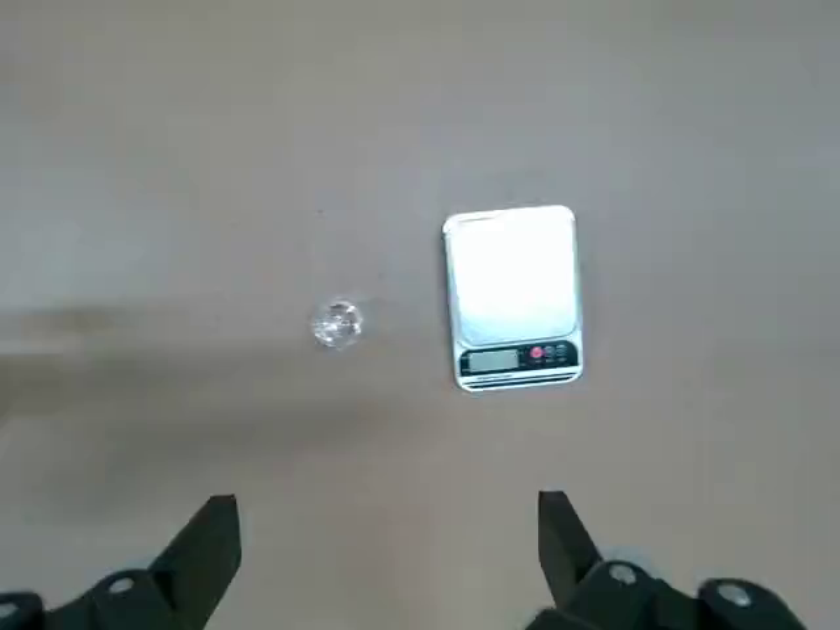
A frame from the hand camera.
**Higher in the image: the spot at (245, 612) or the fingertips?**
the fingertips

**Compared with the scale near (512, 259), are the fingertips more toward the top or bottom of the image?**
bottom

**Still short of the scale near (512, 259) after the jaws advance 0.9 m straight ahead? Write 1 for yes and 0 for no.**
0

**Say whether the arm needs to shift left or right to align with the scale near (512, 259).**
right

